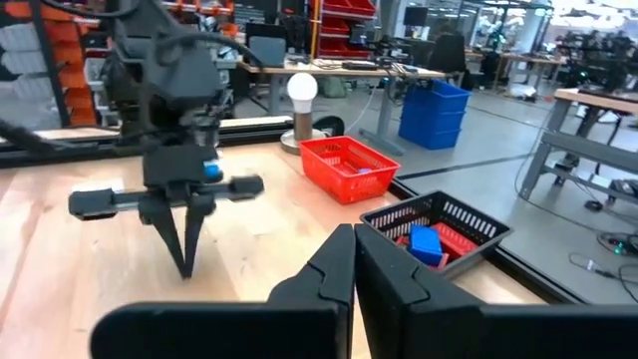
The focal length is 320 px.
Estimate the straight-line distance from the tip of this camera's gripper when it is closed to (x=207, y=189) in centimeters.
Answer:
27.7

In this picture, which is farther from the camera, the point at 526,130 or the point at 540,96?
the point at 540,96

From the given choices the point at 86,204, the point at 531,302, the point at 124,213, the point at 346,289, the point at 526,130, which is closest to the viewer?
the point at 346,289

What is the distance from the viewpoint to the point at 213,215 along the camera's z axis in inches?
17.49

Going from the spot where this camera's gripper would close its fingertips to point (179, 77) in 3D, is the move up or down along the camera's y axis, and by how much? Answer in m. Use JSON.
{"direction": "up", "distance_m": 0.110}

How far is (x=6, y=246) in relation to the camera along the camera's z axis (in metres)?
0.354

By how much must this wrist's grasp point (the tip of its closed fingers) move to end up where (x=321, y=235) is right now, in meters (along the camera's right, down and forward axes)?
(-0.009, 0.053, 0.319)

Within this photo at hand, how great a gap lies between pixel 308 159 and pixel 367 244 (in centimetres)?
47.1

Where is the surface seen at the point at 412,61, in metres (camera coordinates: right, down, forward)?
(1.001, -1.306, 3.503)

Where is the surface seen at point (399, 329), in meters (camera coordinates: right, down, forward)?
(0.015, 0.028, 0.061)

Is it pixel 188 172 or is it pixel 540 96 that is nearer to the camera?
pixel 188 172

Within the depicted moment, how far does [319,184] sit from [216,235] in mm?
199

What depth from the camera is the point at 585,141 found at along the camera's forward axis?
217.7 centimetres

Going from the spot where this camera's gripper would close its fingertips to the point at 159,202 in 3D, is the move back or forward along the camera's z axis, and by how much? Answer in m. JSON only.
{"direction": "forward", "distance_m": 0.211}

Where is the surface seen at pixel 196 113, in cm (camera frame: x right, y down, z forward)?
(-12.8, -7.1, 33.4)

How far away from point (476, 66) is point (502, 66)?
0.424 metres

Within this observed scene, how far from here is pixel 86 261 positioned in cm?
34.6

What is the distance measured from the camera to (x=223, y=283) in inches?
13.27

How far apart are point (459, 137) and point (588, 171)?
131.7cm

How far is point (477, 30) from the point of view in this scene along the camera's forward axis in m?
5.134

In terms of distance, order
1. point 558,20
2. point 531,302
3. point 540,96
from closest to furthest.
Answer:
point 531,302, point 558,20, point 540,96

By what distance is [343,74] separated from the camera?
2305 millimetres

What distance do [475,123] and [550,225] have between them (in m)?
2.438

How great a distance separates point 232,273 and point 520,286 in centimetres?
32.9

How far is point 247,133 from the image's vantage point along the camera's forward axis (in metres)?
0.705

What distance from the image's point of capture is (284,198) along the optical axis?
19.85 inches

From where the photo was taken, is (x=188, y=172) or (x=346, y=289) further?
(x=188, y=172)
